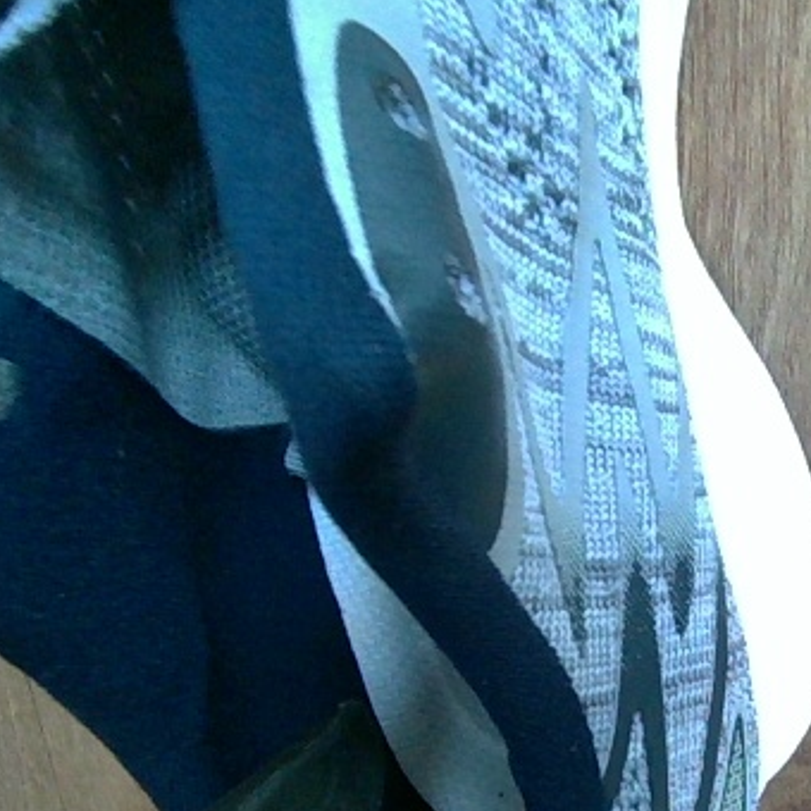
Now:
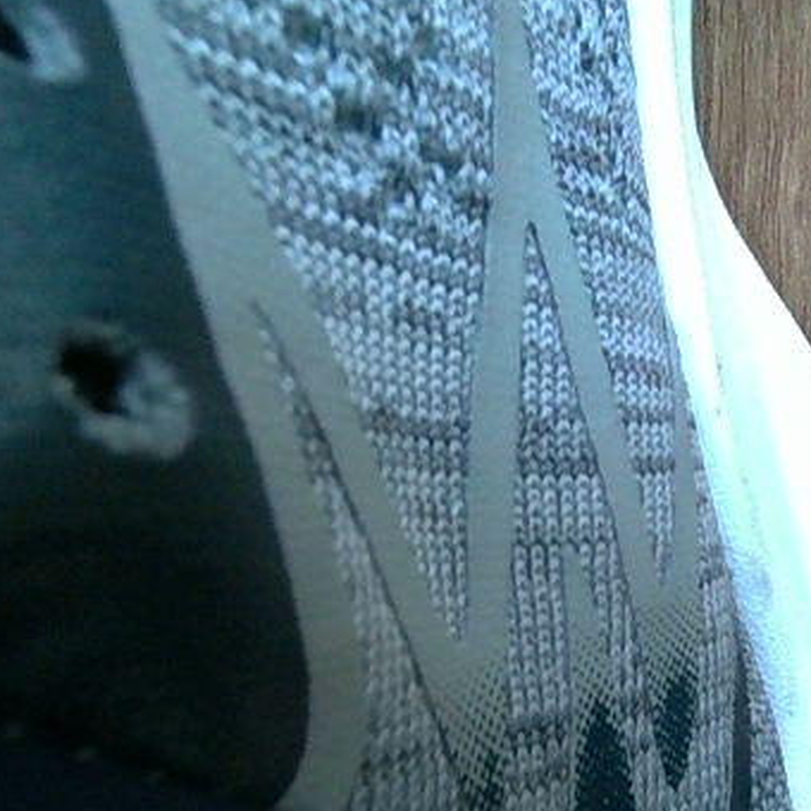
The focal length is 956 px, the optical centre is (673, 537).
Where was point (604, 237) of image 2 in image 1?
[636, 253]
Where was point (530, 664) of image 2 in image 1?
[597, 525]
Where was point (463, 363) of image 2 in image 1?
[561, 324]
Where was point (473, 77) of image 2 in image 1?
[570, 146]
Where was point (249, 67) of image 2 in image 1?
[472, 136]
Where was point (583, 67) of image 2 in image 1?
[623, 142]
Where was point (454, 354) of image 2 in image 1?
[556, 317]
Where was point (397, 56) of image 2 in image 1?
[535, 132]
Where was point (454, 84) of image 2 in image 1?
[561, 150]
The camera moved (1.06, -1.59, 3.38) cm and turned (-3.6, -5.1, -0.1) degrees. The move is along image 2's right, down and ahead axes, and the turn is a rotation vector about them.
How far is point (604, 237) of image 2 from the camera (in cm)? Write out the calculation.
In image 1: (636, 253)
Lens distortion: small
Without the rotation = (636, 253) rotated by (3.6, 5.1, 0.1) degrees = (722, 186)
Disparity in x = 722 − 604 = 118 px
Pixels from centre = 722 − 673 = 49 px
Depth = (focal length × move right − pixels from centre × move ahead) ÷ disparity = (956 × 1.06 − 49 × 3.38) ÷ 118 = (1013.36 − 165.62) ÷ 118 = 847.74 ÷ 118 = 7.2 cm
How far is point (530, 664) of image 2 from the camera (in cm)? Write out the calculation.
In image 1: (597, 525)
Lens distortion: small
Without the rotation = (597, 525) rotated by (3.6, 5.1, 0.1) degrees = (682, 465)
Disparity in y = 465 − 664 = -199 px
Pixels from centre = 465 − 537 = -72 px
Depth = (focal length × move down − pixels from centre × move ahead) ÷ disparity = (956 × (-1.59) − (-72) × 3.38) ÷ (-199) = (-1520.04 − (-243.36)) ÷ (-199) = -1276.68 ÷ (-199) = 6.4 cm
